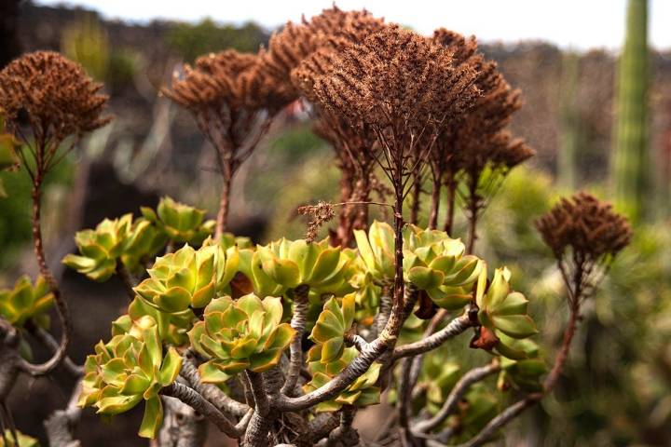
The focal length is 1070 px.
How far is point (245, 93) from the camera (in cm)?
156.3
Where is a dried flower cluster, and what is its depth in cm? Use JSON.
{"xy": [230, 109], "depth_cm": 159.8}
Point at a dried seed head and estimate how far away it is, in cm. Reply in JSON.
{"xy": [396, 81], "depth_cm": 116.2}
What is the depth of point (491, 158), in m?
1.579
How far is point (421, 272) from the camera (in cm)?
121.2
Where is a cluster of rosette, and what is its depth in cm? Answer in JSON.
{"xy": [260, 302], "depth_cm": 118.8}
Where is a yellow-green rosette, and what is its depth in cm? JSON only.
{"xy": [130, 375], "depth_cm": 117.6}
